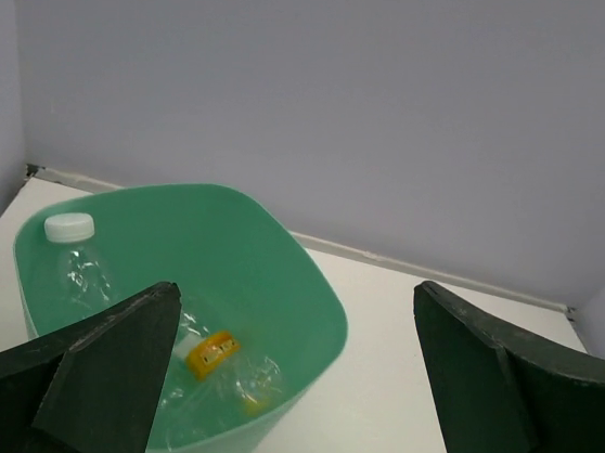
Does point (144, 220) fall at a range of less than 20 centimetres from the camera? nope
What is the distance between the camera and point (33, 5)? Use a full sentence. From the viewpoint of this photo, point (33, 5) is 55.3 centimetres away.
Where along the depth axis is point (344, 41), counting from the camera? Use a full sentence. The depth of point (344, 41) is 58.9 centimetres.
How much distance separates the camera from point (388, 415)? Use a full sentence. In camera coordinates, point (388, 415) has a depth of 58.3 centimetres.
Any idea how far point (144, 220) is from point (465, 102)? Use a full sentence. Taking depth into account, point (144, 220) and point (465, 102) are 51.3 centimetres apart.
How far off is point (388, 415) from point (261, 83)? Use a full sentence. The actual distance between point (261, 83) and point (388, 415) is close to 50.9 centimetres.
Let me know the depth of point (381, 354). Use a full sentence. As far as I can tell, point (381, 354) is 66.0 centimetres from the camera.
